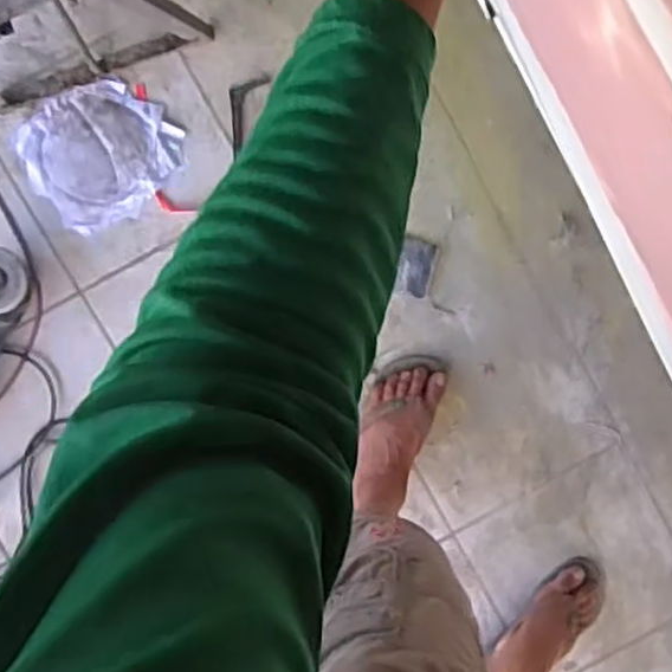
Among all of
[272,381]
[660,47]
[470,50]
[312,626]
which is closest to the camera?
[312,626]

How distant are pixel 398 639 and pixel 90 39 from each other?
36.87 inches

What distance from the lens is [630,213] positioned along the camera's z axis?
2.455 feet

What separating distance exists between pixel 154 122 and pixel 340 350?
1027mm

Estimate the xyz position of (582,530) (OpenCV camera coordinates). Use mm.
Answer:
(397, 306, 1379)

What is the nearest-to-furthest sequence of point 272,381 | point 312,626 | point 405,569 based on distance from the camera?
1. point 312,626
2. point 272,381
3. point 405,569

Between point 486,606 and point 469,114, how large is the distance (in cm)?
77.8

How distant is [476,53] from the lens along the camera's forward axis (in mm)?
1189

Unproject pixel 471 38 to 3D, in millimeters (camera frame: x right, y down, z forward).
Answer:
(196, -429, 1181)

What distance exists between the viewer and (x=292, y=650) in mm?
262

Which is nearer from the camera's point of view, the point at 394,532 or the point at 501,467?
the point at 394,532

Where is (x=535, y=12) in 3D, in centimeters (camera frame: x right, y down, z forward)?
(17.2, -27.9, 70.2)

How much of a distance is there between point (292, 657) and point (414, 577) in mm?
564

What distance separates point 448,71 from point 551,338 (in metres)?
0.452

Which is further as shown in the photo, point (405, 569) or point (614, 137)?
point (405, 569)

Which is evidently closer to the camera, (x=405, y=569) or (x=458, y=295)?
(x=405, y=569)

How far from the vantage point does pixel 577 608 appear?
138.2cm

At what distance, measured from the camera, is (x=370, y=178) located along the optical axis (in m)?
0.343

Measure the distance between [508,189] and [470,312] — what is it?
19.9cm

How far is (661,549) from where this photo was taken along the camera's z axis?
1374mm

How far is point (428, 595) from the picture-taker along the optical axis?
30.19 inches

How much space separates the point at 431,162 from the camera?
123.7cm

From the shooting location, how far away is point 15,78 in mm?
1256
